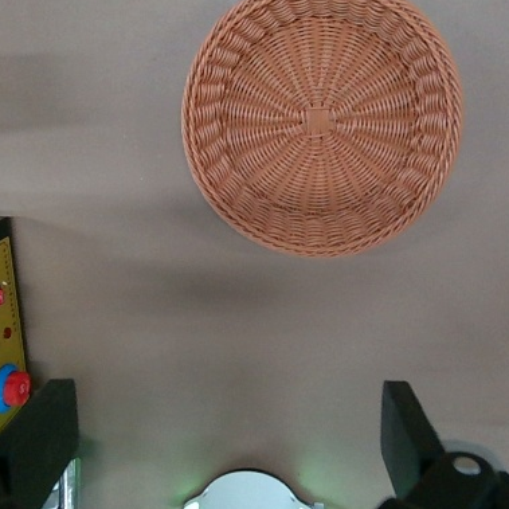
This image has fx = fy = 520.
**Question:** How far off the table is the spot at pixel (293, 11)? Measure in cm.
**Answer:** Approx. 2.9 centimetres.

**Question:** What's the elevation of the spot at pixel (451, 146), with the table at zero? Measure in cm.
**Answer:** Approx. 5.8 centimetres.

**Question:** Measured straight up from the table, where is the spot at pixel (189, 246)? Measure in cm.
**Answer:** Approx. 0.0 centimetres.

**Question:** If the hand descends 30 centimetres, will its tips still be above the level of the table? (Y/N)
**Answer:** Y.

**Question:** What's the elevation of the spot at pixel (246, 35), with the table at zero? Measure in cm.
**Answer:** Approx. 3.2 centimetres.

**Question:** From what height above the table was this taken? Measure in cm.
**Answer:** Approx. 60.8 centimetres.

